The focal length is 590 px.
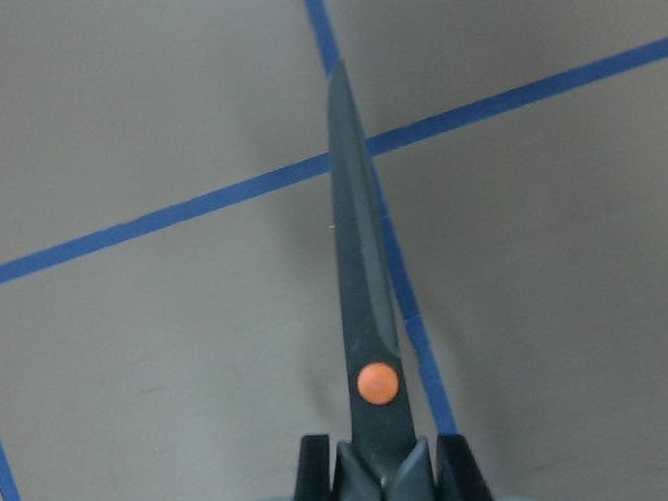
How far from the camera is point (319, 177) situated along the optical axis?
31.5 cm

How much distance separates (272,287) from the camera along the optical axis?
318 mm

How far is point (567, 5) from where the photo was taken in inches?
12.09

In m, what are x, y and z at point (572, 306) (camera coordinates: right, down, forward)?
(0.125, 0.029, 0.311)

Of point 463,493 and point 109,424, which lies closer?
point 463,493

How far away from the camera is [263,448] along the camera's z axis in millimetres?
321

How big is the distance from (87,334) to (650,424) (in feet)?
0.999

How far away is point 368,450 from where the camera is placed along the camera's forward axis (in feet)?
0.487

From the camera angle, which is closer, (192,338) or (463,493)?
(463,493)

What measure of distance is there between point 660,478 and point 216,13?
340mm

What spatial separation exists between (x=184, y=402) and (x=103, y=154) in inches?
5.53

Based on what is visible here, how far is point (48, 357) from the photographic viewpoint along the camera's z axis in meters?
0.324

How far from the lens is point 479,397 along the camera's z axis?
1.032ft

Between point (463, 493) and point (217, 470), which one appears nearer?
point (463, 493)

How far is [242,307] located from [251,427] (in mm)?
65

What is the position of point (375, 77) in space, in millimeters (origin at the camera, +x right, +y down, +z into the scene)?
(22, -91, 313)

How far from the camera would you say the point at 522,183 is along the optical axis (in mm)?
311

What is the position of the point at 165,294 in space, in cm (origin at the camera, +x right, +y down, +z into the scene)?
(-9.1, 2.4, 32.1)

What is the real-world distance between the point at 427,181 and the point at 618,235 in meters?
0.104

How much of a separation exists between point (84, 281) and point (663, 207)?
0.309 meters

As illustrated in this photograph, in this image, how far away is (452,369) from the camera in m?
0.315
